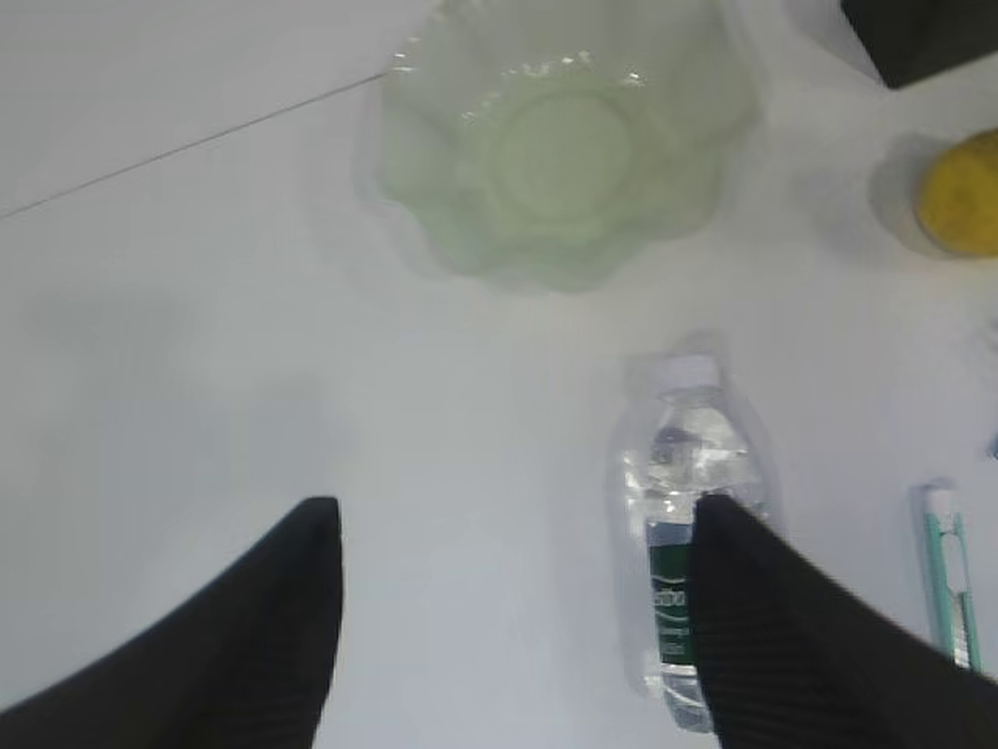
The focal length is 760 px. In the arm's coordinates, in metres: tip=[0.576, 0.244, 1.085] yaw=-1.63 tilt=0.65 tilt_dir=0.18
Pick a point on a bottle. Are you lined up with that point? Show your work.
Bottle: pixel (702, 453)
Where the gripper would land if it went straight down: (608, 554)
Offset right in the picture ≈ 0.053 m
Offset up in the picture ≈ 0.054 m
Picture right, in the arm's axes = (cos(yaw), sin(yaw)) = (cos(-1.63), sin(-1.63)) = (-0.059, -0.998)
Picture up, in the arm's axes = (-sin(yaw), cos(yaw)) = (0.998, -0.059)
Move = offset right × picture right + offset up × picture up = 0.053 × (-0.059, -0.998) + 0.054 × (0.998, -0.059) = (0.051, -0.056) m
Target = tip + move = (0.576, 0.244) + (0.051, -0.056) = (0.627, 0.188) m
Length of the move = √(0.051² + (-0.056)²) = 0.076 m
Lined up (within 0.02 m)? 0.076 ≥ 0.02, so no
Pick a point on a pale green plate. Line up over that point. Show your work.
Pale green plate: pixel (563, 133)
Where the gripper would land if it went straight down: (608, 554)
Offset right in the picture ≈ -0.020 m
Offset up in the picture ≈ 0.259 m
Picture right, in the arm's axes = (cos(yaw), sin(yaw)) = (cos(-1.63), sin(-1.63)) = (-0.059, -0.998)
Picture up, in the arm's axes = (-sin(yaw), cos(yaw)) = (0.998, -0.059)
Move = offset right × picture right + offset up × picture up = -0.020 × (-0.059, -0.998) + 0.259 × (0.998, -0.059) = (0.260, 0.005) m
Target = tip + move = (0.576, 0.244) + (0.260, 0.005) = (0.836, 0.249) m
Length of the move = √(0.260² + 0.005²) = 0.260 m
Lined up before the move (within 0.02 m)? 0.260 ≥ 0.02, so no
